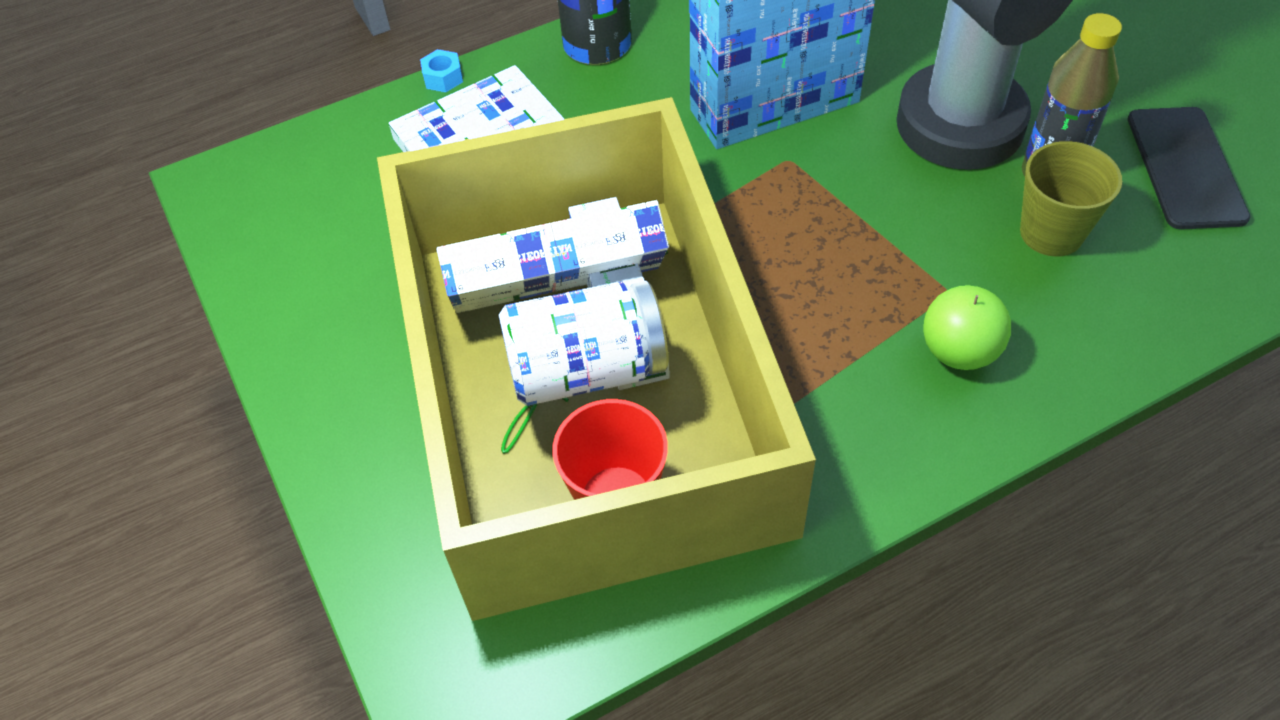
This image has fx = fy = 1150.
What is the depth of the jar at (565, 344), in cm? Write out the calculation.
True span ≈ 11.9 cm
Edges: (508, 357), (663, 324)
Span in pixels = √((663 − 508)² + (357 − 324)²) = 158 px
Distance = focal length × true span / span in pixels = 1150 × 11.9 / 158 = 86.6 cm
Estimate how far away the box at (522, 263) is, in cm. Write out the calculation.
True span ≈ 18.8 cm
Edges: (444, 281), (664, 232)
Span in pixels = √((664 − 444)² + (281 − 232)²) = 225 px
Distance = focal length × true span / span in pixels = 1150 × 18.8 / 225 = 96.1 cm
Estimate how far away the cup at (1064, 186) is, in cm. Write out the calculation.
True span ≈ 10.0 cm
Edges: (1025, 242), (1093, 147)
Span in pixels = √((1093 − 1025)² + (242 − 147)²) = 117 px
Distance = focal length × true span / span in pixels = 1150 × 10.0 / 117 = 98.3 cm
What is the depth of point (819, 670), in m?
1.673
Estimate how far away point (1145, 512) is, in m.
1.798
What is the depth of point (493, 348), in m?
1.005
